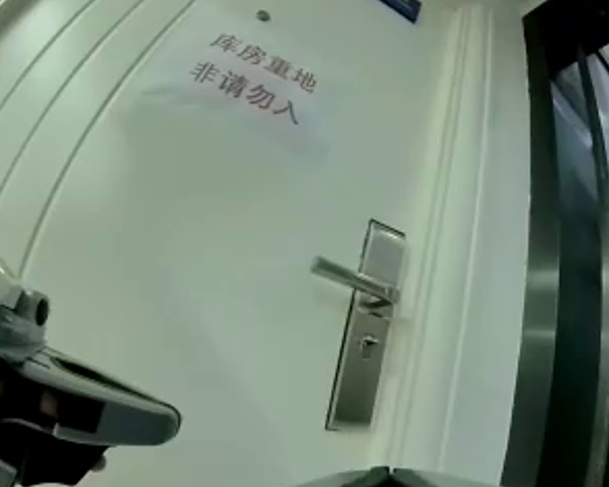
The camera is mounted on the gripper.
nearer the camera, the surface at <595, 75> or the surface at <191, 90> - the surface at <191, 90>
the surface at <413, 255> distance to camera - 49.9 cm
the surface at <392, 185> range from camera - 54.8 cm
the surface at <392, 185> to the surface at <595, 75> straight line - 88.6 cm
